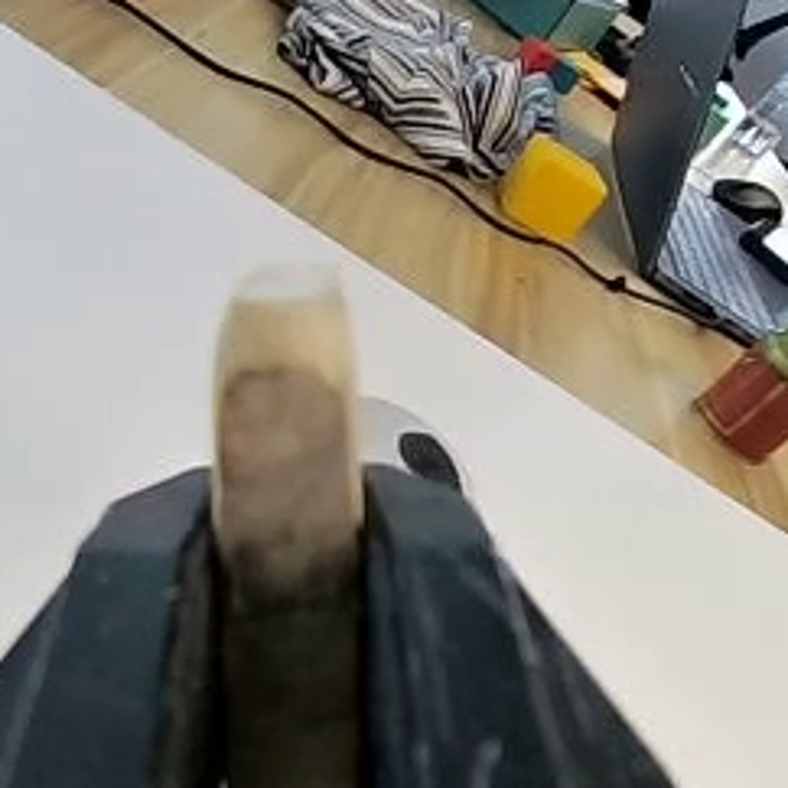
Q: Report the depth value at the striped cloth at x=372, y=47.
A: Looking through the camera, the striped cloth at x=372, y=47 is about 67.4 centimetres away.
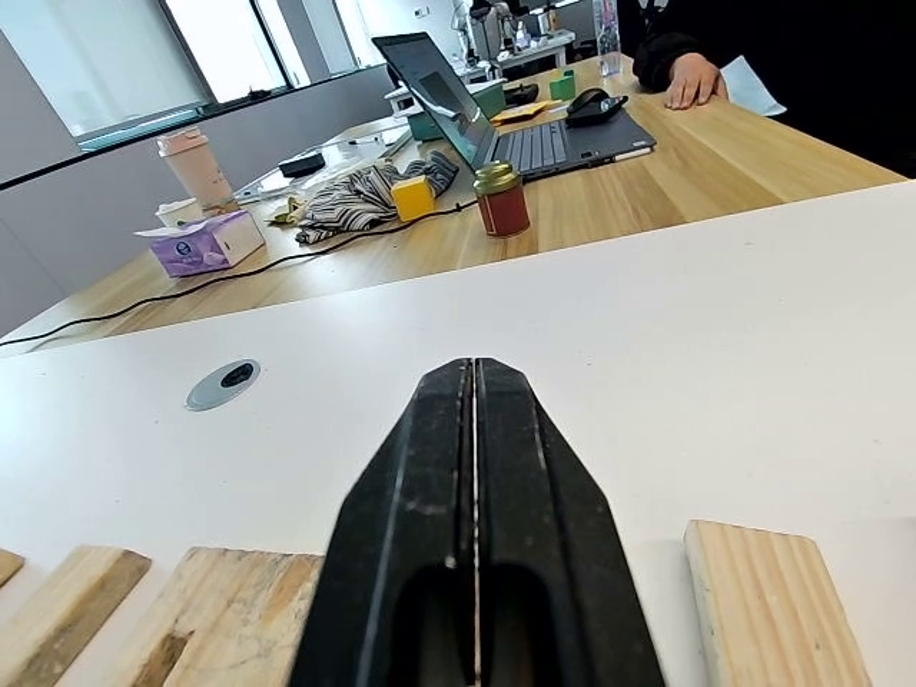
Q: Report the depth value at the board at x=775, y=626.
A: Looking through the camera, the board at x=775, y=626 is about 12.3 centimetres away.
